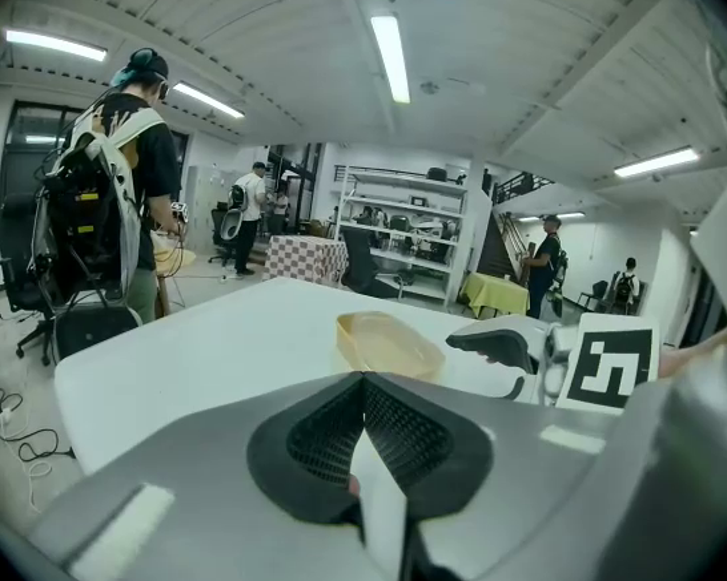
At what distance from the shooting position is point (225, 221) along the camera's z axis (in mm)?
2443

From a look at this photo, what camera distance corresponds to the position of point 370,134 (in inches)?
118.37

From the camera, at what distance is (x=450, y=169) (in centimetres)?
404.0

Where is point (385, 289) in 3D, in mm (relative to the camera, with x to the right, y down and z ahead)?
(208, -12, 1907)

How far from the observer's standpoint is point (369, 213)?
3.27 metres

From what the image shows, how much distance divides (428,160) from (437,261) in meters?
2.63

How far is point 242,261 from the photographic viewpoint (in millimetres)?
2770

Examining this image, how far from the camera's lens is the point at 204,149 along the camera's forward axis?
9.099 ft

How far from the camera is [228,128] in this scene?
295.4 cm

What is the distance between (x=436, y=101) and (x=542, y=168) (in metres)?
2.32

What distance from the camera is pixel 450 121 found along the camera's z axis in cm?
231.3

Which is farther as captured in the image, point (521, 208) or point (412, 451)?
point (521, 208)

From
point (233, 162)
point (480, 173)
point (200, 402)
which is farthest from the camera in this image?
point (233, 162)

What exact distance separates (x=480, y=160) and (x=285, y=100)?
3289mm

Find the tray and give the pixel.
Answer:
[388, 343]

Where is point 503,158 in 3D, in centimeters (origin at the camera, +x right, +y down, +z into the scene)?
(239.9, -222.5, 261.7)

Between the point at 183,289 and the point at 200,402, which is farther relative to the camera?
the point at 183,289

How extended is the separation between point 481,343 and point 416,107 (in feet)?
10.95
